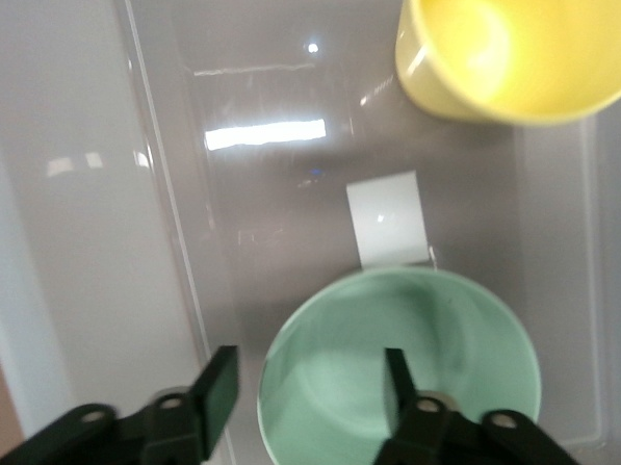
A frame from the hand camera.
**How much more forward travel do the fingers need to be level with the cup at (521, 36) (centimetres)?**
That'd be 2.8 centimeters.

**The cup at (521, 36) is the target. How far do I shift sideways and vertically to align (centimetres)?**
You'd go 9.3 centimeters to the right and 14.7 centimeters up.

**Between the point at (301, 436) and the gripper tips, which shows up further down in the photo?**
The point at (301, 436) is further down in the photo.

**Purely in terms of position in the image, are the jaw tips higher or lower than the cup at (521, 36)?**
In the image, the jaw tips appear lower than the cup at (521, 36).

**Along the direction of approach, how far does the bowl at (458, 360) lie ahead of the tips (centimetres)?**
Something like 4.7 centimeters.

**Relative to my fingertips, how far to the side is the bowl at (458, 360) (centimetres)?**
Maybe 7.5 centimeters to the right.

